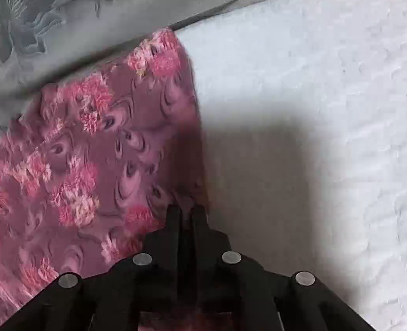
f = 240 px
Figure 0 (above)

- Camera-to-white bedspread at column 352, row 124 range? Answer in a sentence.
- The camera is 4.4 inches from the white bedspread at column 352, row 124.
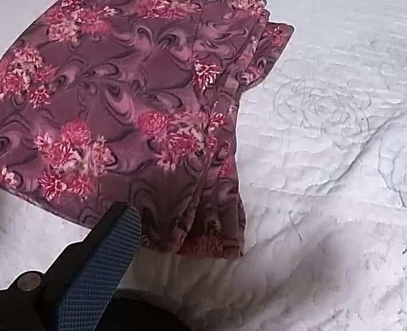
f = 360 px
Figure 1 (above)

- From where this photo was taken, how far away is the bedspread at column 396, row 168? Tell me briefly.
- About 9.7 inches from the camera.
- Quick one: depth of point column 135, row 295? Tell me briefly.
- 9.8 inches.
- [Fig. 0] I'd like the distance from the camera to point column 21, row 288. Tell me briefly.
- Looks like 5.9 inches.
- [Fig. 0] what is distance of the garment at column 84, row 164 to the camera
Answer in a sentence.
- The depth is 6.8 inches.
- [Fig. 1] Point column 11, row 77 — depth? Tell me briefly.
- Around 9.8 inches.
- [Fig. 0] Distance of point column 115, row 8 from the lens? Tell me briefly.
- Maybe 7.4 inches.
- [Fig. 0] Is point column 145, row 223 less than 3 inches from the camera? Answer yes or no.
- no
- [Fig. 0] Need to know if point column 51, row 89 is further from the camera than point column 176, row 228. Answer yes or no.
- yes
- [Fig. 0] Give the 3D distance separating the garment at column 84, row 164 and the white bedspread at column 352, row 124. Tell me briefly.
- approx 7.3 inches
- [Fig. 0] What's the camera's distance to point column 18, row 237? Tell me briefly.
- About 6.9 inches.
